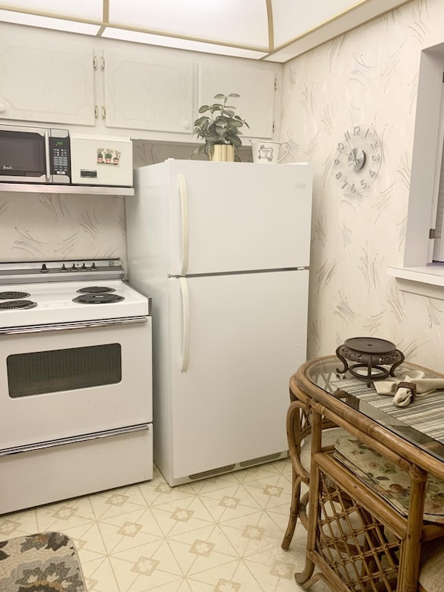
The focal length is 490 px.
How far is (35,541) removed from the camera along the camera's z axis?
202cm

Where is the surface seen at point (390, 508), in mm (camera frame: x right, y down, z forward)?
(464, 588, 1357)

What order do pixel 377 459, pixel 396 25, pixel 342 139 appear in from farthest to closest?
pixel 342 139, pixel 396 25, pixel 377 459

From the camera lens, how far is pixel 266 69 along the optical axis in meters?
2.78

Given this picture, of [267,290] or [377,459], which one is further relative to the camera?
[267,290]

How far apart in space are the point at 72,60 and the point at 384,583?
2471 mm

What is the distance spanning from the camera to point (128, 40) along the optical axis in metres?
2.45

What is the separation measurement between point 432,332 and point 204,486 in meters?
1.33

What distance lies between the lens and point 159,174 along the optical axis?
220cm

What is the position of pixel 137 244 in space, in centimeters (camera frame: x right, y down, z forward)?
(-46, -28, 264)

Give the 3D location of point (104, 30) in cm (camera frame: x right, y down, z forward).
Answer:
(-56, -126, 232)

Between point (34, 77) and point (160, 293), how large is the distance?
1.17 meters

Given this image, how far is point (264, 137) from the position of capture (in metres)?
2.85

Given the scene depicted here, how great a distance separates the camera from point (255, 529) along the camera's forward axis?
2.14m

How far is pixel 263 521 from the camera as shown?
2189mm

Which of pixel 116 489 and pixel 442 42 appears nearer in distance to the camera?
pixel 442 42

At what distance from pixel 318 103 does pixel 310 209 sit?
23.1 inches

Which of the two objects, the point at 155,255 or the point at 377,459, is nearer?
the point at 377,459

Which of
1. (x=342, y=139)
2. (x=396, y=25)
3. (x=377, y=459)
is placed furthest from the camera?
(x=342, y=139)

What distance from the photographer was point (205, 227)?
220cm

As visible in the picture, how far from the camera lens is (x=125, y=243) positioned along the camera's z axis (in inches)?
113

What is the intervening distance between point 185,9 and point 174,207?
104cm

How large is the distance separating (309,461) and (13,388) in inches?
50.4
